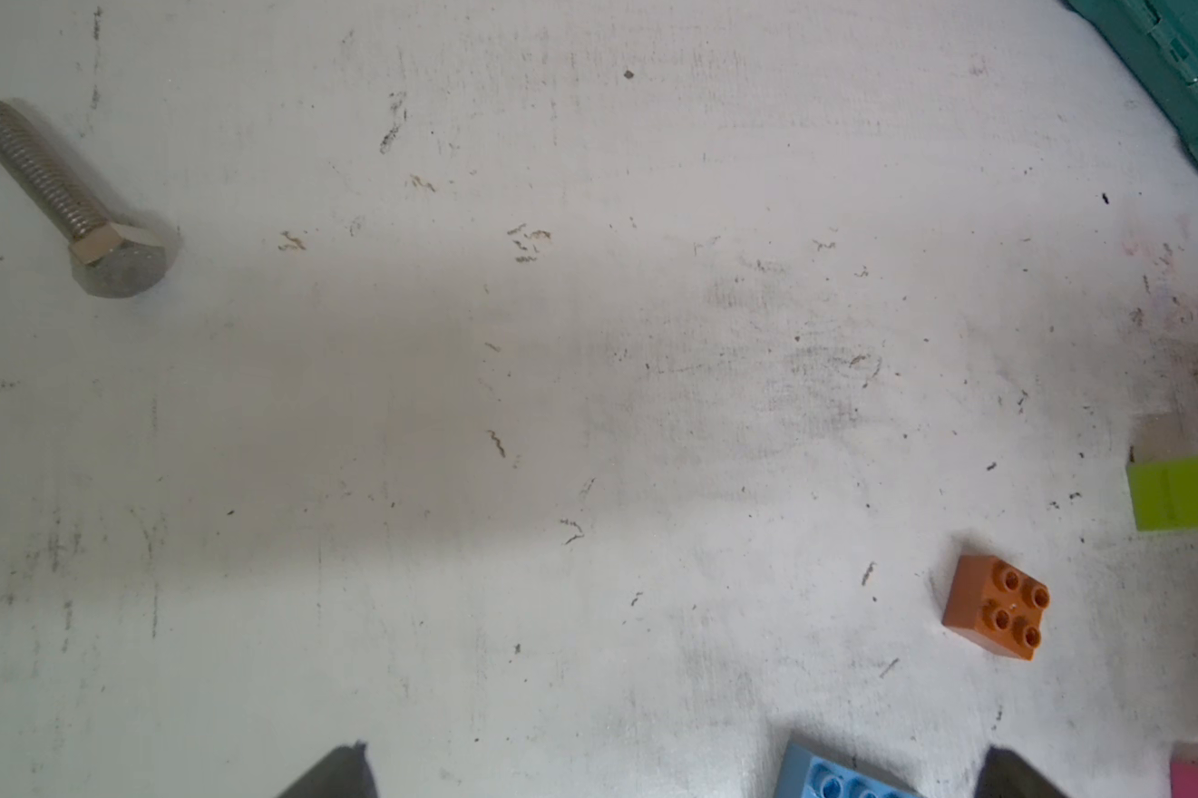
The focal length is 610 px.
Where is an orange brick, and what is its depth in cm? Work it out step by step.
Location: (995, 609)
Edges: (985, 647), (1010, 566)
Size in pixels = √((1010 - 985)² + (647 - 566)²) = 85 px
True size ≈ 3.4 cm
Distance = focal length × true size / size in pixels = 610 × 3.4 / 85 = 24.4 cm
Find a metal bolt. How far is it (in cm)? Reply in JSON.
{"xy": [118, 254], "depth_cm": 18.8}
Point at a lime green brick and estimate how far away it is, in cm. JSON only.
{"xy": [1194, 492], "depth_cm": 29.0}
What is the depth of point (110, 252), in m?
0.185
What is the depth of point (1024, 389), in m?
0.304
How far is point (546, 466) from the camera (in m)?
0.231
